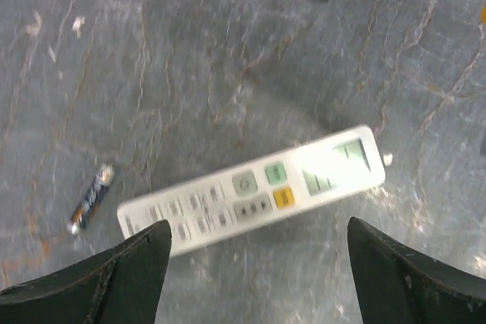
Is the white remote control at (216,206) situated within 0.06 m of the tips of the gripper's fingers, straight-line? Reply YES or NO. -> YES
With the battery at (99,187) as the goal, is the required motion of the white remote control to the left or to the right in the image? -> left
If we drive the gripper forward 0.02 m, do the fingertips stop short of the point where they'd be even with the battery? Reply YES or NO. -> YES
